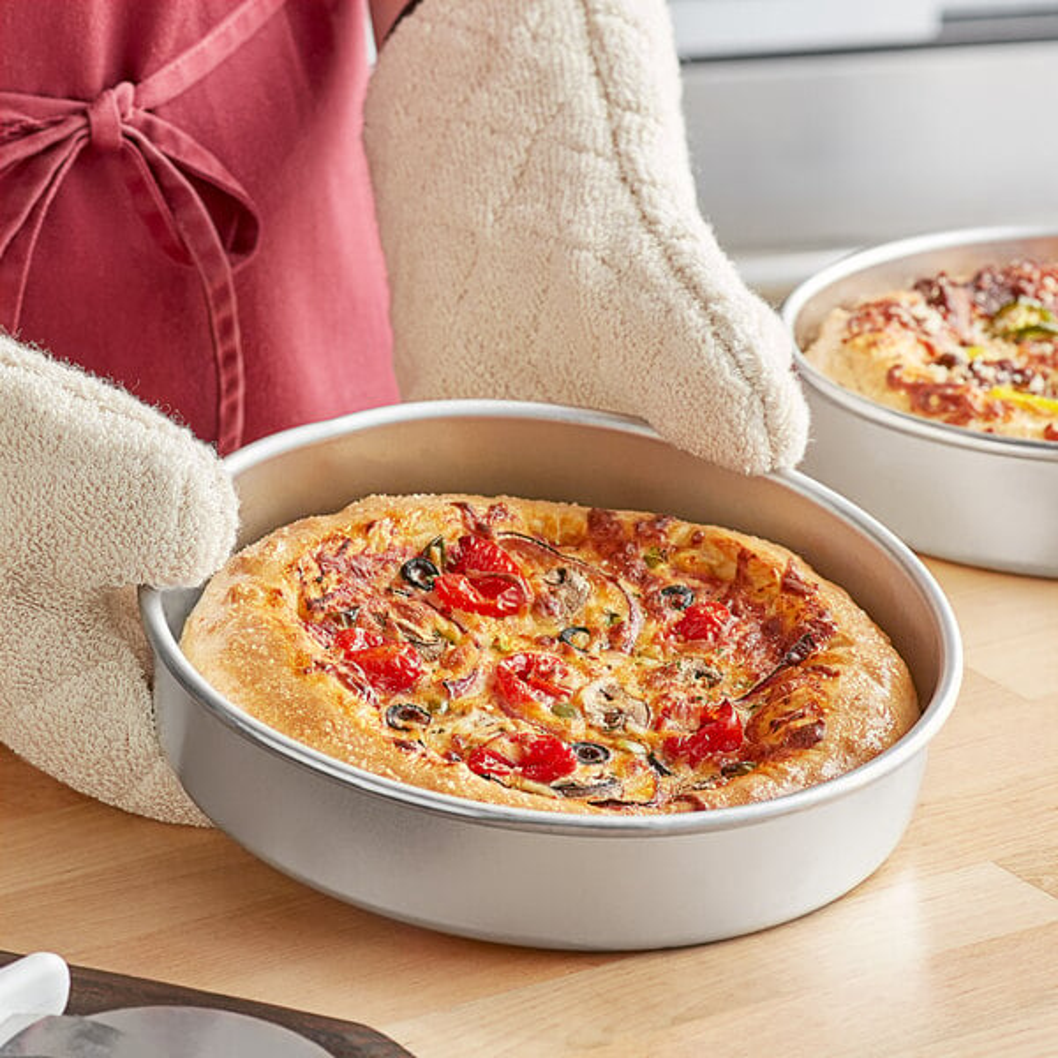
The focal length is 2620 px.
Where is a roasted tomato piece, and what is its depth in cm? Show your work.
Position in the image: (526, 759)
Endpoints: (468, 759), (575, 757)
Size in the image = √((575 − 468)² + (759 − 757)²) = 107 px
Physical size ≈ 3.4 cm
Depth = focal length × physical size ÷ size in the image = 2620 × 3.4 ÷ 107 = 83.3 cm
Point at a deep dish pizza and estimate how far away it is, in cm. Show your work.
Position in the image: (552, 655)
Endpoints: (193, 612), (912, 692)
Size in the image = √((912 − 193)² + (692 − 612)²) = 723 px
Physical size ≈ 24.2 cm
Depth = focal length × physical size ÷ size in the image = 2620 × 24.2 ÷ 723 = 87.7 cm
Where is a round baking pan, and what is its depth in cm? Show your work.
Position in the image: (543, 845)
Endpoints: (156, 669), (924, 739)
Size in the image = √((924 − 156)² + (739 − 669)²) = 771 px
Physical size ≈ 23.2 cm
Depth = focal length × physical size ÷ size in the image = 2620 × 23.2 ÷ 771 = 78.8 cm
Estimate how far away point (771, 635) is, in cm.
90.8
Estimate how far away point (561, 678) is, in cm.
87.1
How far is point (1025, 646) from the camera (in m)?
0.987
